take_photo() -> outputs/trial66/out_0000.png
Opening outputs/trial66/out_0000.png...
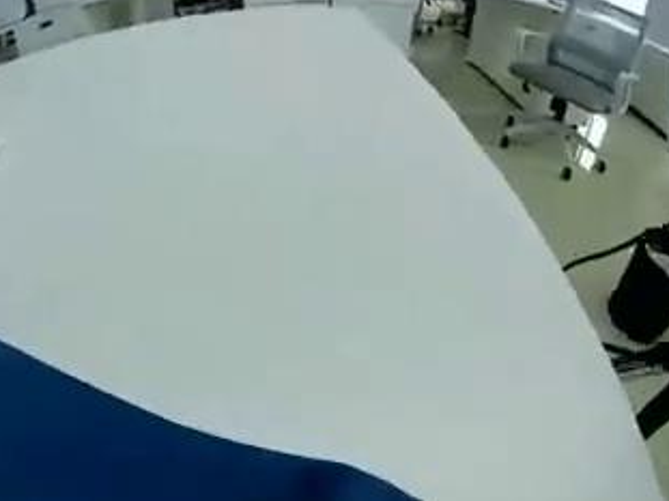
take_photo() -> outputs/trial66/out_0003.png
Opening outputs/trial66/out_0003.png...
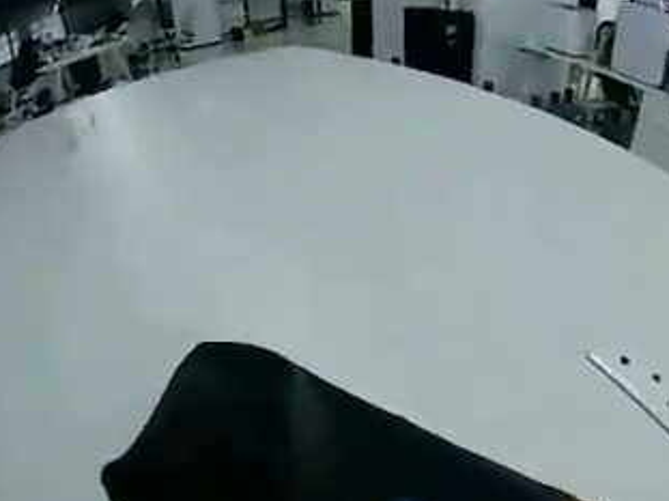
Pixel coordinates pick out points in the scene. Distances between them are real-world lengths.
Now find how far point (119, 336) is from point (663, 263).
61.1 cm
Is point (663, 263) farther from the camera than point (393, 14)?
no
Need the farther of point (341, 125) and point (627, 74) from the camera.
point (627, 74)
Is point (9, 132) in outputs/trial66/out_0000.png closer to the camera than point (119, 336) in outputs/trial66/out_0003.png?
no
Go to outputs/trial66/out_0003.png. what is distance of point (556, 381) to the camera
31.5 cm
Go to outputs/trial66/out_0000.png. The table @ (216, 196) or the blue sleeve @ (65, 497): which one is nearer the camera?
the blue sleeve
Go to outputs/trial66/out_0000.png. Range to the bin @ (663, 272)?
106.3 cm
